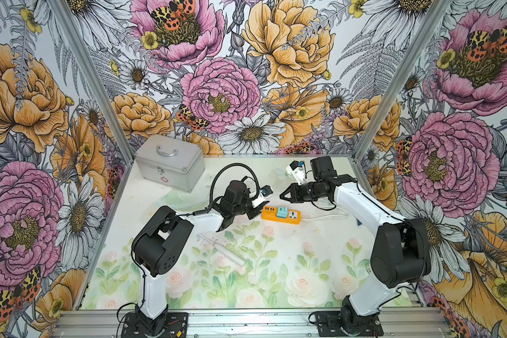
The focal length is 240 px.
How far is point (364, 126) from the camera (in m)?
1.141
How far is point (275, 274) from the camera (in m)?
0.862
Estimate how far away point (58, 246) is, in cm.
76.9
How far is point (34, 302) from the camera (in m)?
0.676
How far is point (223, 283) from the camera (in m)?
0.839
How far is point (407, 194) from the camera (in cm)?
92.6
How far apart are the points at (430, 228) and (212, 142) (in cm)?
94.5
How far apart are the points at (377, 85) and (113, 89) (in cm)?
109.1
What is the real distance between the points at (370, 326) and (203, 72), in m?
1.053
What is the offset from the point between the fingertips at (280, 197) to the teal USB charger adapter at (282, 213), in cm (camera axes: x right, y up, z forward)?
2.1, -6.5, 5.2
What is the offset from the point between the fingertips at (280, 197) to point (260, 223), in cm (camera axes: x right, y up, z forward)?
-6.1, -11.4, 9.7
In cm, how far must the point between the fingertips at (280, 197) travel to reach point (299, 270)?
27.2
